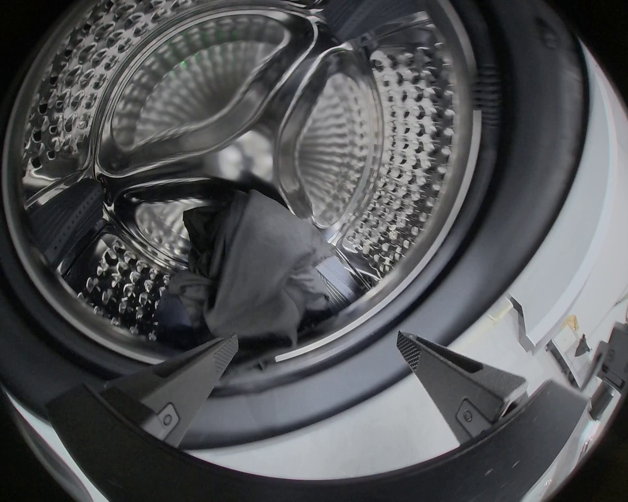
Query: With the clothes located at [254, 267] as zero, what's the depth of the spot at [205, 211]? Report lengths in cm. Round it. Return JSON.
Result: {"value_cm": 3}
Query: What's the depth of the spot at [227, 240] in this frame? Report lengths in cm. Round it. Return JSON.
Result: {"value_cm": 14}
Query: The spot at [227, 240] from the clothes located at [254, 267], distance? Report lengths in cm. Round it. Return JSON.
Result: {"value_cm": 3}
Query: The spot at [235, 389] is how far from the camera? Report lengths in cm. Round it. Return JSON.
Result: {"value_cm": 11}
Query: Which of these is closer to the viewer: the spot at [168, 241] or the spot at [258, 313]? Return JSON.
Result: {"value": "spot at [258, 313]"}
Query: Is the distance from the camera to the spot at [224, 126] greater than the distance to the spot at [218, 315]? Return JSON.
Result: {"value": true}
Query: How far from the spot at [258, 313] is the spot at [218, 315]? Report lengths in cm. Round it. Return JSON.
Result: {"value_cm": 4}
